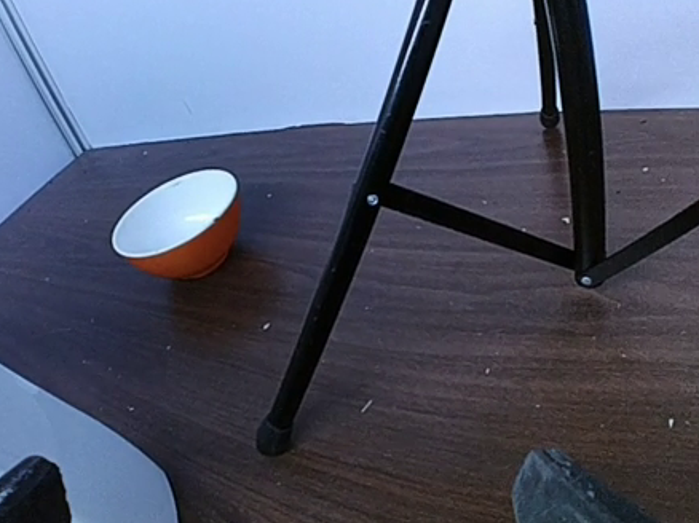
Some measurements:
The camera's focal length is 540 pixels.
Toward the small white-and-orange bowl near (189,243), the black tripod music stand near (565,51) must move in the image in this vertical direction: down.
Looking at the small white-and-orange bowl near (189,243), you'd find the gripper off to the right in this shot.
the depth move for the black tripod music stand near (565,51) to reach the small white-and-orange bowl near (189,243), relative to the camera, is farther
